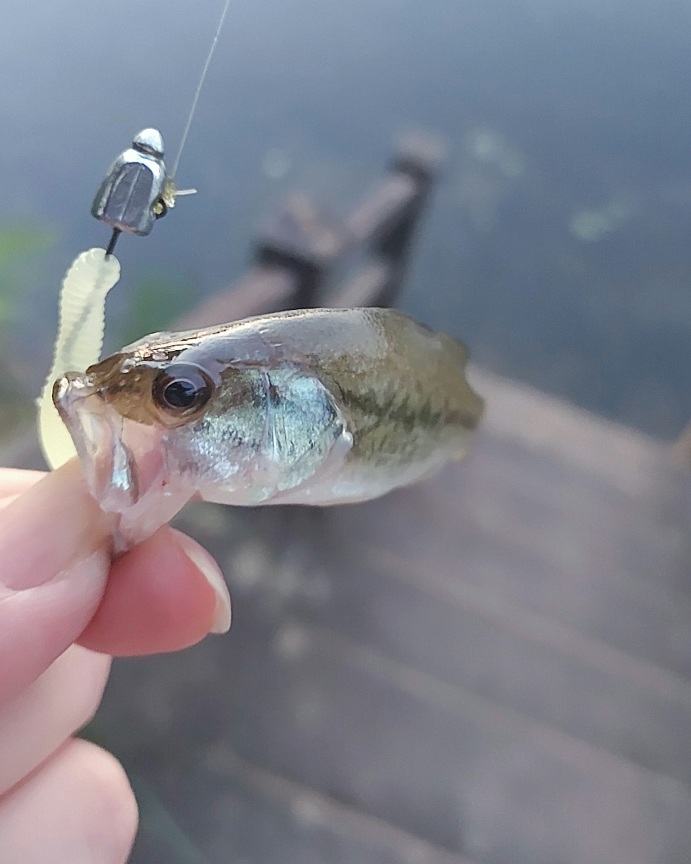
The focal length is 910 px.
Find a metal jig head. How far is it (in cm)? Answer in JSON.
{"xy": [136, 188], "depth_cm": 10.3}
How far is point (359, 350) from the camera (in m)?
0.130
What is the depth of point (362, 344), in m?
0.131
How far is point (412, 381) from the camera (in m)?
0.142
